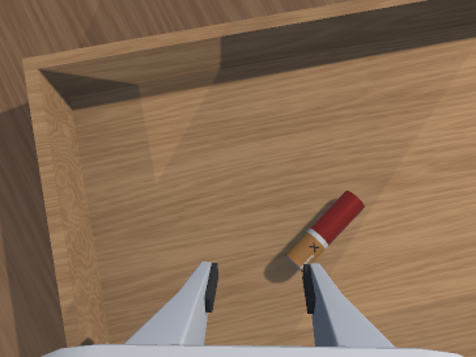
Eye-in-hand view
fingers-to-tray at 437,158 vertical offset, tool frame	0.007 m up
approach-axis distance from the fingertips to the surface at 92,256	0.056 m
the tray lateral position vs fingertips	0.104 m to the right
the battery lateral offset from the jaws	0.034 m to the right
